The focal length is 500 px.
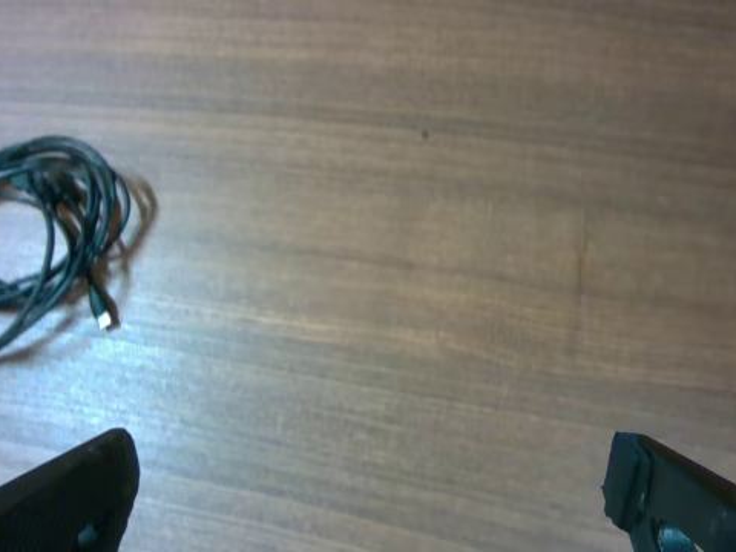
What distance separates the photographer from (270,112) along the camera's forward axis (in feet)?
1.149

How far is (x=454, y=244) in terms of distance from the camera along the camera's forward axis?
0.299 meters

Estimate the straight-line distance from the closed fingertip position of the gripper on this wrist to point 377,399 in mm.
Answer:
176

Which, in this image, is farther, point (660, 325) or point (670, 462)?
point (660, 325)

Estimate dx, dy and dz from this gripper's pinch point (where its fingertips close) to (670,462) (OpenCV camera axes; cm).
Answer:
(4.7, -0.4, -1.6)

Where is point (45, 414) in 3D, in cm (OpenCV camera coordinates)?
(-18.0, 7.8, 28.0)

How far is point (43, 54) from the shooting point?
392 mm

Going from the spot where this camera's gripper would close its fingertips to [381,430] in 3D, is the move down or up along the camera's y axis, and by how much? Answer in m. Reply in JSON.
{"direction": "down", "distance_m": 0.047}

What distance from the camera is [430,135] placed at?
33.2 cm

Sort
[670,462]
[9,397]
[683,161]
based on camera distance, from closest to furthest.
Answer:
[670,462] → [9,397] → [683,161]

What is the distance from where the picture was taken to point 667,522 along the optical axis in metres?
0.079

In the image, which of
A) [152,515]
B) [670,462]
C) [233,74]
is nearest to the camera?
[670,462]

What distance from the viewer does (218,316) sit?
0.294m

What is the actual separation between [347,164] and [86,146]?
0.564 ft

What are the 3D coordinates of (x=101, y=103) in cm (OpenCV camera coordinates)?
(-19.5, -12.7, 36.7)

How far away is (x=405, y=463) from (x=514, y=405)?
65 mm

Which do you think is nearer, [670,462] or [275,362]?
[670,462]

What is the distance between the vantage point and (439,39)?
1.192 ft

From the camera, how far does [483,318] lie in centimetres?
28.0

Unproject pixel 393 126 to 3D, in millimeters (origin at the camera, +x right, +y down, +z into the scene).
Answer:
(17, -101, 337)

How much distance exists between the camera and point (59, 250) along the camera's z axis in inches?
12.59

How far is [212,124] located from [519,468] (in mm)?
293

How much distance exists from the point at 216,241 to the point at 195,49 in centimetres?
16.9

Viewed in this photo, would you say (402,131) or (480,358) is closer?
(480,358)

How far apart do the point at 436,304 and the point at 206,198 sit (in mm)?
164

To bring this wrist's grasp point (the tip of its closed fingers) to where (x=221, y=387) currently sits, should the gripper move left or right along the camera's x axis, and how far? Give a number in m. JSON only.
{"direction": "left", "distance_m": 0.083}

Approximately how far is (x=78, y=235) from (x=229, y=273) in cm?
10.6
